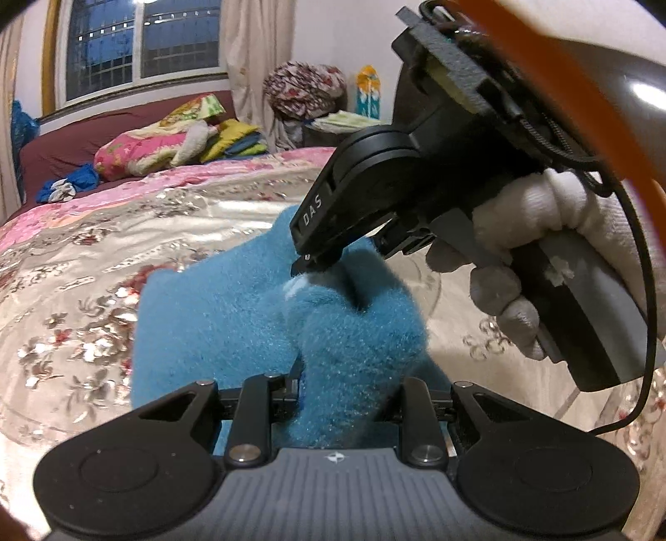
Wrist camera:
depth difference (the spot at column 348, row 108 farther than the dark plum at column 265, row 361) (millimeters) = Not in frame.
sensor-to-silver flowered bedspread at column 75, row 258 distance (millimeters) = 441
